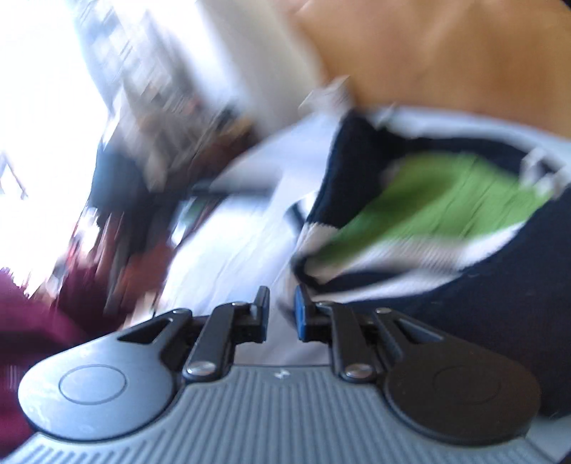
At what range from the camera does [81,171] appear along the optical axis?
3.947 feet

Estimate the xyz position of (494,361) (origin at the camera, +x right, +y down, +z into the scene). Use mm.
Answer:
(57, 34, 48)

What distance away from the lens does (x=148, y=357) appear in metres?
0.056

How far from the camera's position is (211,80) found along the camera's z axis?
90.6 centimetres

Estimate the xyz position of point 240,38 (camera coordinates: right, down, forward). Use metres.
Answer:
(-0.145, -0.646, 0.699)

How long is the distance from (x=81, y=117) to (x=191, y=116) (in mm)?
921

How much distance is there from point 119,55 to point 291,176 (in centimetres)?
139.1

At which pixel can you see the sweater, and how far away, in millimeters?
[446,214], 274 millimeters

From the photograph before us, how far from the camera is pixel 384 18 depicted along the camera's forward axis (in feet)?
1.231

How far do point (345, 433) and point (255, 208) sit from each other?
46.8cm

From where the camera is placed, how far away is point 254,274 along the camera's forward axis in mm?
360

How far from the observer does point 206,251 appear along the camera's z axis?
0.463 meters

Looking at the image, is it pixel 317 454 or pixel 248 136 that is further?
pixel 248 136

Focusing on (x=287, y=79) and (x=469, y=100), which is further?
(x=287, y=79)

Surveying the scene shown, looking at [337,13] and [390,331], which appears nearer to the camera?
[390,331]

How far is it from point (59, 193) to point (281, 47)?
1459 mm

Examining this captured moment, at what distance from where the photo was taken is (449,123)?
428mm

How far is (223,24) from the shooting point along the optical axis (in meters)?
0.659
